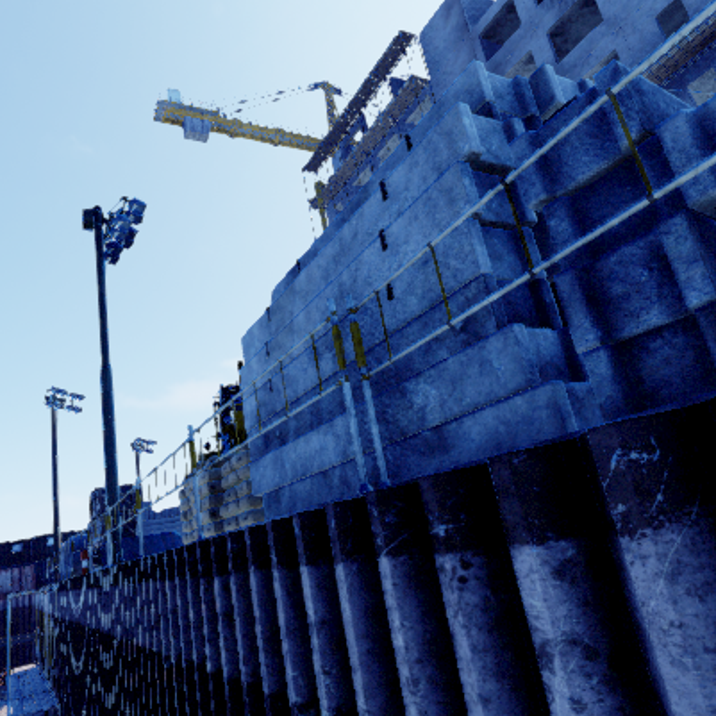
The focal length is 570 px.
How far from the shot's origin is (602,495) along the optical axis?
204cm

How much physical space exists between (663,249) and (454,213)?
1.49 metres

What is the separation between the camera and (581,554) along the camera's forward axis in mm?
2195

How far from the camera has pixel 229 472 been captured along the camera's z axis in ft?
27.5

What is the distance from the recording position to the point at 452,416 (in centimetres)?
364

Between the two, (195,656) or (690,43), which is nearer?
(195,656)

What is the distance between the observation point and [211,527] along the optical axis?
28.4 feet

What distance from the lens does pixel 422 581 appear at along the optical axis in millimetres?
2970

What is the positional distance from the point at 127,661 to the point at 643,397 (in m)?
9.95

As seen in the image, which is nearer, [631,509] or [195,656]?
[631,509]

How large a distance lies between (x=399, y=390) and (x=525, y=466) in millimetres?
1829

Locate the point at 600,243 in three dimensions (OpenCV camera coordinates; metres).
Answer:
(1.10, -0.52, 2.66)

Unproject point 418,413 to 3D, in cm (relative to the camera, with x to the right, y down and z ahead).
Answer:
(40, 38, 392)

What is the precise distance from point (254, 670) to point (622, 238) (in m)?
4.35

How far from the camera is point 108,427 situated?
642 inches

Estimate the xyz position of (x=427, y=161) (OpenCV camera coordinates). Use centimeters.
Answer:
(46, -133, 389)

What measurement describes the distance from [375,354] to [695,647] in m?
2.93

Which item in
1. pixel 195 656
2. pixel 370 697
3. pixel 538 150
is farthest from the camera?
pixel 195 656

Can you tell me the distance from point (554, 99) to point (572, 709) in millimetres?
4105

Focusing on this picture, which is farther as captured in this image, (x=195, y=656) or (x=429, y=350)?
(x=195, y=656)

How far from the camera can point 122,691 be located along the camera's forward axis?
31.8ft

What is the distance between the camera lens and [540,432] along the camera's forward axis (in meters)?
3.09

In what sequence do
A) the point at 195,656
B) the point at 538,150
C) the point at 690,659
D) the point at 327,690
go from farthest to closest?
the point at 195,656 → the point at 327,690 → the point at 538,150 → the point at 690,659
